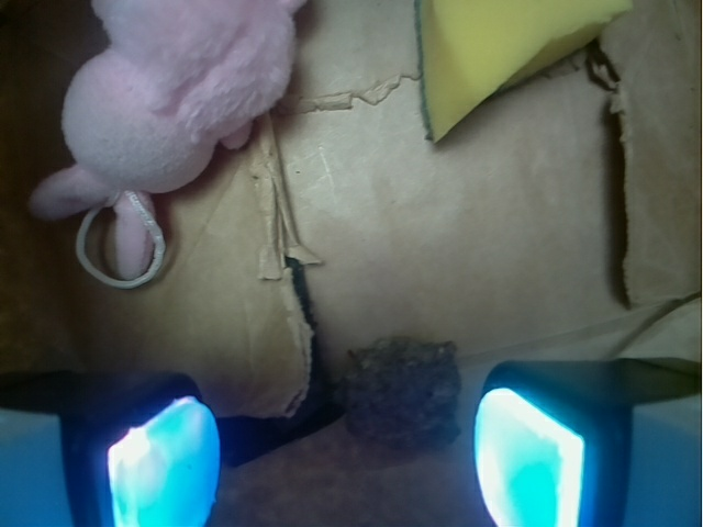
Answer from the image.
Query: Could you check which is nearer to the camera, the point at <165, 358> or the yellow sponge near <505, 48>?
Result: The yellow sponge near <505, 48> is closer to the camera.
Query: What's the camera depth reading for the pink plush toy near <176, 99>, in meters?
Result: About 0.080 meters from the camera.
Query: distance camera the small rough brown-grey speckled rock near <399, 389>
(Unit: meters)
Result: Its depth is about 0.098 meters.
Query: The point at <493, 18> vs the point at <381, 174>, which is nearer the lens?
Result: The point at <493, 18> is in front.
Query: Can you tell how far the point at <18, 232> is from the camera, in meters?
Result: 0.114 meters or so.
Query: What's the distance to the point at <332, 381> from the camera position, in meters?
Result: Depth: 0.122 meters.
